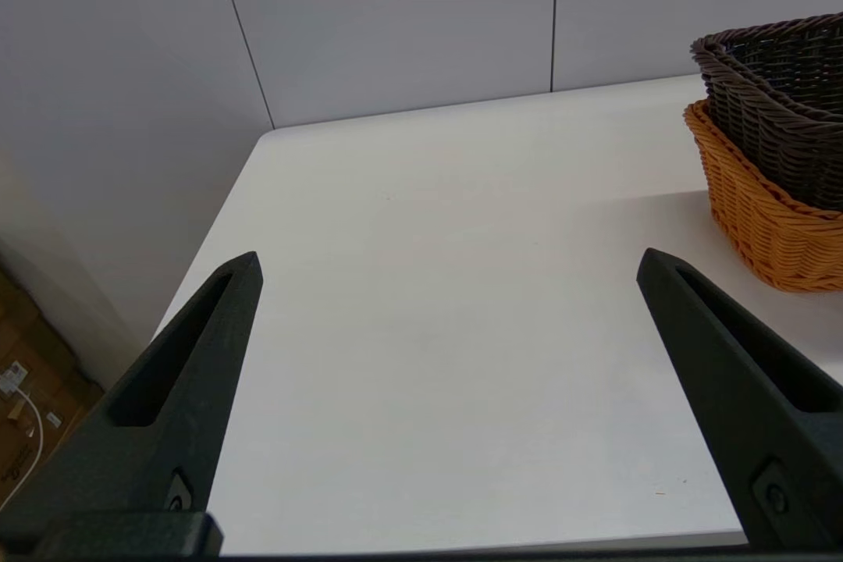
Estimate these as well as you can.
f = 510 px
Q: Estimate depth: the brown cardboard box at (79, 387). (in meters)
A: It's 1.117 m away.
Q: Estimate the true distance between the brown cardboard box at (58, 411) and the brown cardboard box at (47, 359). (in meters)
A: My estimate is 0.116 m.
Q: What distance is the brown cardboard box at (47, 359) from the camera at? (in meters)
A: It's 1.028 m away.
